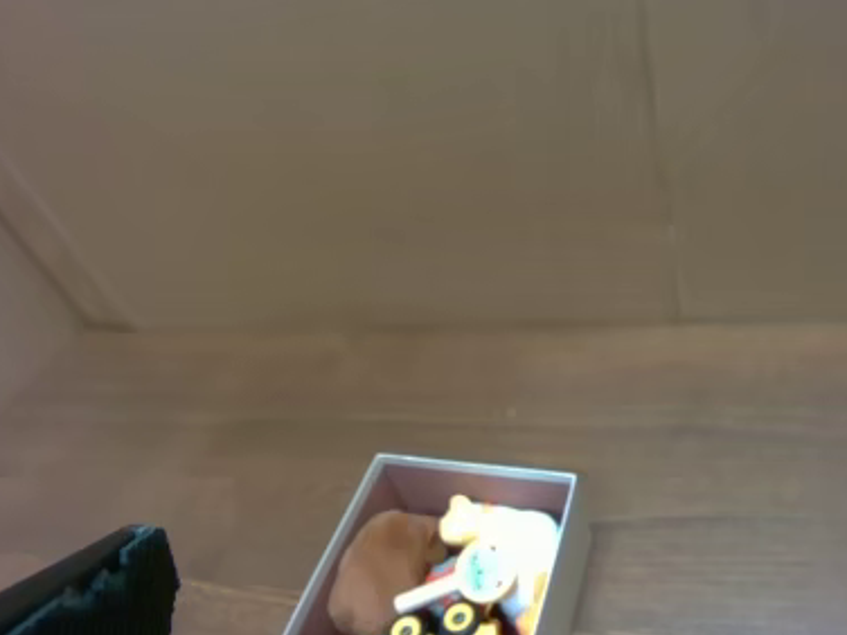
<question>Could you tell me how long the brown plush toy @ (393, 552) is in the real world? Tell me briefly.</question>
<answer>About 11.1cm, I think.</answer>
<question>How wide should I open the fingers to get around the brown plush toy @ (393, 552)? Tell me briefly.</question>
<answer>Close to 5.8cm.</answer>
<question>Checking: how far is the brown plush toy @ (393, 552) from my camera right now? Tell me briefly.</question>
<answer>Around 60.2cm.</answer>
